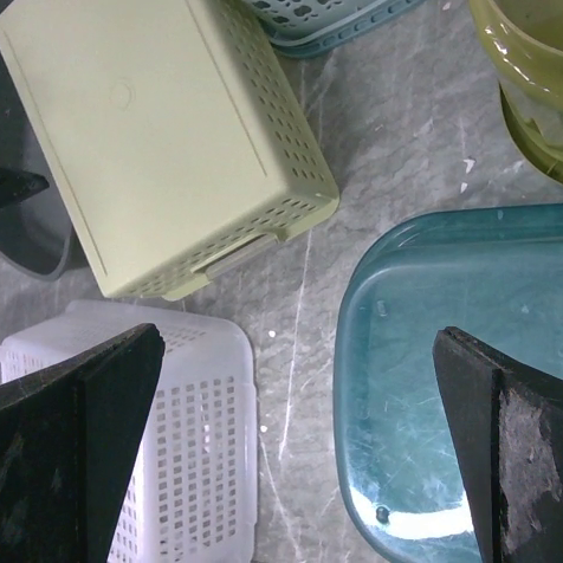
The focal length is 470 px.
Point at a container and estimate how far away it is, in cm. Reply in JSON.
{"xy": [186, 161], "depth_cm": 34.6}
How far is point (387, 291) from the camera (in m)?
0.288
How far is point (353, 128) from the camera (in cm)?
37.5
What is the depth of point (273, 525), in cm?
44.7
